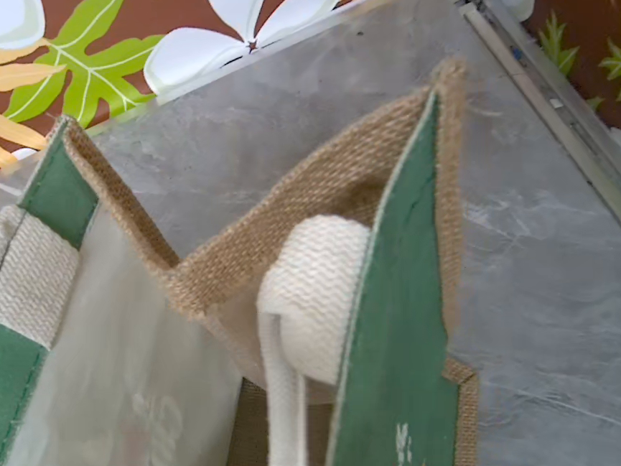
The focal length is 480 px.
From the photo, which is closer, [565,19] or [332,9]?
[565,19]

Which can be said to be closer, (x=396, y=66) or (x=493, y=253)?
(x=493, y=253)

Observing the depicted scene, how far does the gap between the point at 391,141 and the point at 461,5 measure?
44.0 cm

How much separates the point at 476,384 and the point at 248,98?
31.2 centimetres

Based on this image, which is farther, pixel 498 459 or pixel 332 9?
pixel 332 9

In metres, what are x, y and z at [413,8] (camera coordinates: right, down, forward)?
(0.087, -0.192, 0.513)

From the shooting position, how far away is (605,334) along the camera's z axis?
1.129 feet

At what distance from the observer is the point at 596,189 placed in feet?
1.29

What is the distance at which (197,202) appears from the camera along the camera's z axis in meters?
0.43

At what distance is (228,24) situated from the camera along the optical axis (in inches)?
20.20

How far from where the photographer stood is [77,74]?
0.48 metres

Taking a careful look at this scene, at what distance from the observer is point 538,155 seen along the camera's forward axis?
0.41m

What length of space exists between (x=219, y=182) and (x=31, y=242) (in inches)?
11.48

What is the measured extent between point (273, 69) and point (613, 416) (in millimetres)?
376

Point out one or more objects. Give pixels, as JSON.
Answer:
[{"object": "white woven handle", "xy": [281, 461]}]

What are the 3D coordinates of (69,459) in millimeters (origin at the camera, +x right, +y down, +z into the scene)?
(-89, 79, 159)

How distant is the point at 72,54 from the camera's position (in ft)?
1.52

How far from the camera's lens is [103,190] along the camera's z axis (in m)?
0.17
